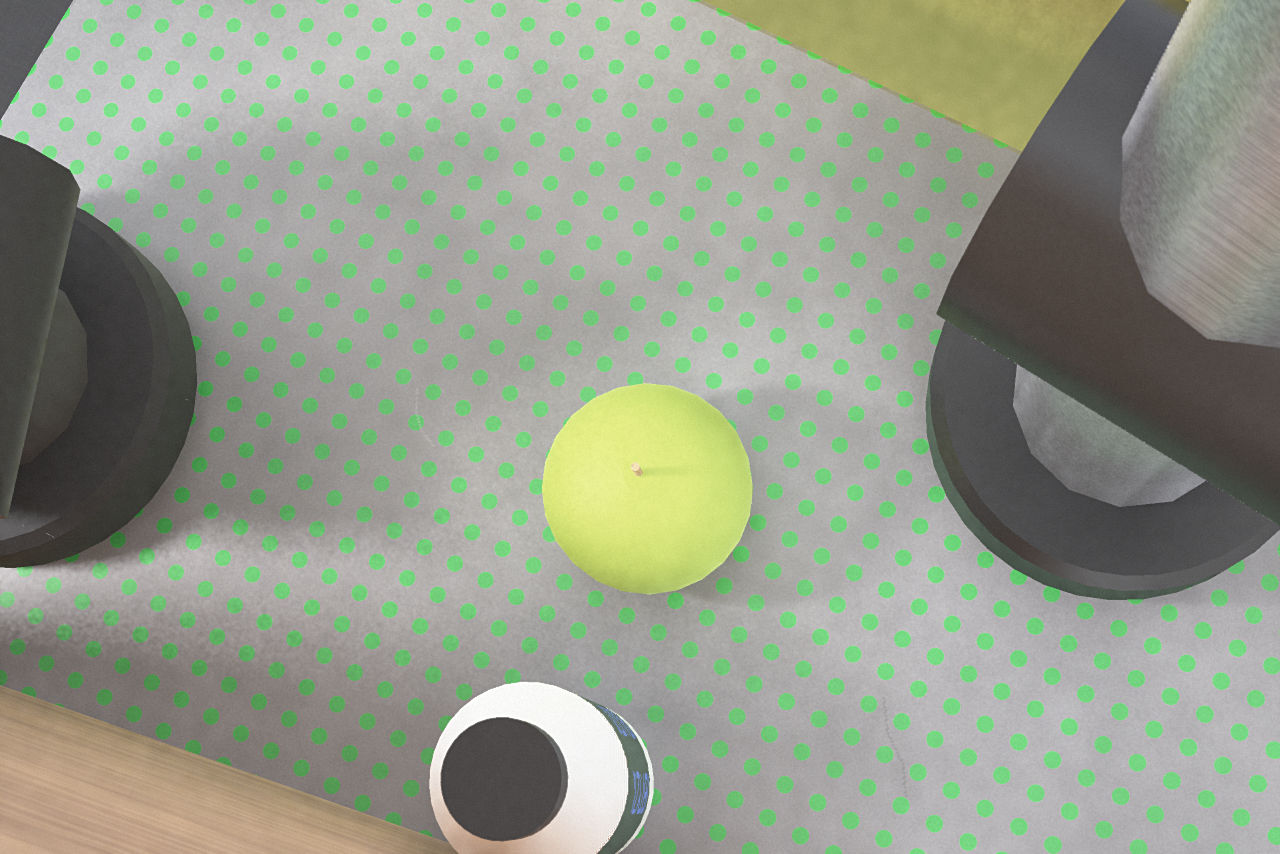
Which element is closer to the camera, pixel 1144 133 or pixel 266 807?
pixel 1144 133

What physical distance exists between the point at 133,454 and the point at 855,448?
227 millimetres

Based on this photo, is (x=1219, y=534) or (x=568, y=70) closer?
(x=1219, y=534)

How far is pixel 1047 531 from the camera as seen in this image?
0.573 metres

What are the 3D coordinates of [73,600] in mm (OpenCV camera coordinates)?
(-184, 56, 633)

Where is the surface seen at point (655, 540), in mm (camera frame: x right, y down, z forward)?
(4, 33, 565)

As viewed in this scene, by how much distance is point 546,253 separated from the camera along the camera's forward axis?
640 millimetres

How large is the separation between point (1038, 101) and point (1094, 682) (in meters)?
0.265

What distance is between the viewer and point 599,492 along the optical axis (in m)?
0.565

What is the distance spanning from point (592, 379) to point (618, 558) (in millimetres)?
82

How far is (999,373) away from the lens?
58.3 cm

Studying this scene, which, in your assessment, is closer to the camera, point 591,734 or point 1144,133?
point 1144,133

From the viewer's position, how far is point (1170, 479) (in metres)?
0.528

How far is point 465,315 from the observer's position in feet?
2.096

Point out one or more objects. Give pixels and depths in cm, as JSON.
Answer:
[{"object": "bottle", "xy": [539, 775], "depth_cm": 47.5}]

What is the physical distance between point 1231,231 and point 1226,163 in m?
0.019

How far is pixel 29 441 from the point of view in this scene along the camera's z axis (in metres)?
0.595

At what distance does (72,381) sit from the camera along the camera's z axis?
600 mm
